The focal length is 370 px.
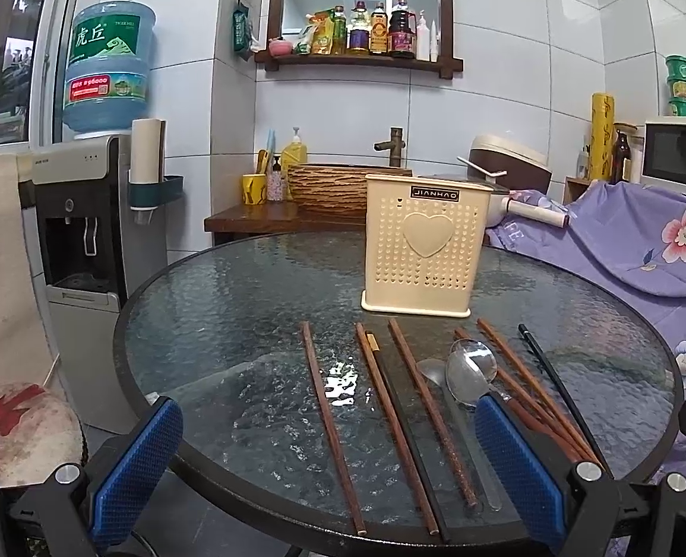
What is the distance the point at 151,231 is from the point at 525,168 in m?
1.204

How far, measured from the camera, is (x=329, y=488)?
188mm

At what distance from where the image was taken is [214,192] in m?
1.049

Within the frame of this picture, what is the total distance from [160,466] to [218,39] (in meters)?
1.159

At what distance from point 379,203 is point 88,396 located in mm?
1171

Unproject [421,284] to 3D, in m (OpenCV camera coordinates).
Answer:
(0.092, 0.007, 0.420)

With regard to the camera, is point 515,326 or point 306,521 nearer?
point 306,521

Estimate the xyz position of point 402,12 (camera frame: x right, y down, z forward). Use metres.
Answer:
(0.224, -0.968, 1.053)

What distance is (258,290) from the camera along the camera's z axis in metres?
0.485

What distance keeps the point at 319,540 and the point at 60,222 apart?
3.460ft

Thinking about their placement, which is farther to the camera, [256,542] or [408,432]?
[256,542]

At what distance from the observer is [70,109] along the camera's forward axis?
706mm

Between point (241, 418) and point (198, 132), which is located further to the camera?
point (198, 132)

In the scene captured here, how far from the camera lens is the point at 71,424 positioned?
33.3cm

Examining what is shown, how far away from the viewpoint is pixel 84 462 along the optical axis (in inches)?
12.12

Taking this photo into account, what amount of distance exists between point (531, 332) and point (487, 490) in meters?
0.263

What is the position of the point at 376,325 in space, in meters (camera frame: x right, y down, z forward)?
(0.038, 0.052, 0.401)

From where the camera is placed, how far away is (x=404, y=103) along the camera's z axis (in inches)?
49.98

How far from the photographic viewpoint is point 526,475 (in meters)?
0.072

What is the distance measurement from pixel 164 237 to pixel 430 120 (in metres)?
1.045

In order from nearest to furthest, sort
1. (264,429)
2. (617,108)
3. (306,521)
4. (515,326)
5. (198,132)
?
(306,521) < (264,429) < (515,326) < (198,132) < (617,108)

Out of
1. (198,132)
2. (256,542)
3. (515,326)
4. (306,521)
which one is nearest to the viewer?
(306,521)

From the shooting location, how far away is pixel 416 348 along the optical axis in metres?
0.353
